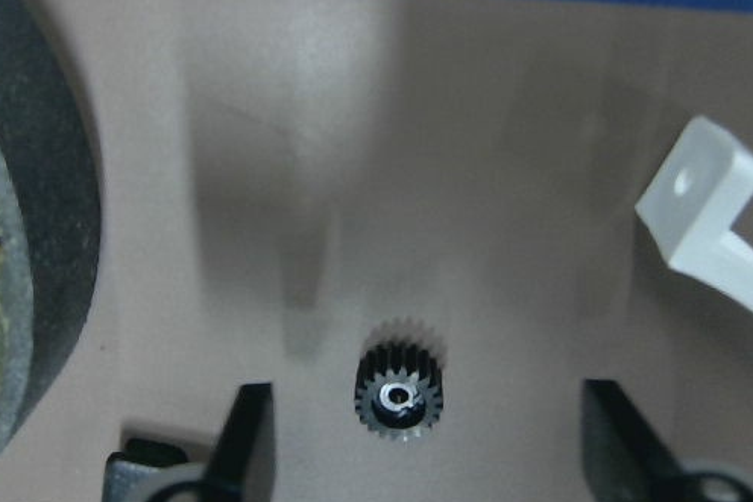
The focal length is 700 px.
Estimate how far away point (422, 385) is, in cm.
17.1
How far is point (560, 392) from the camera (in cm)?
17.9
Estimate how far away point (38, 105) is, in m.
0.14
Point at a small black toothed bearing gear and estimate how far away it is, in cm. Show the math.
Position in the image: (400, 396)
Opposite edges: (399, 343), (399, 439)
Span in the image = 439 - 343 = 96 px
Physical span ≈ 2.3 cm
Distance = focal length × physical span / span in the image = 700 × 2.3 / 96 = 16.8 cm
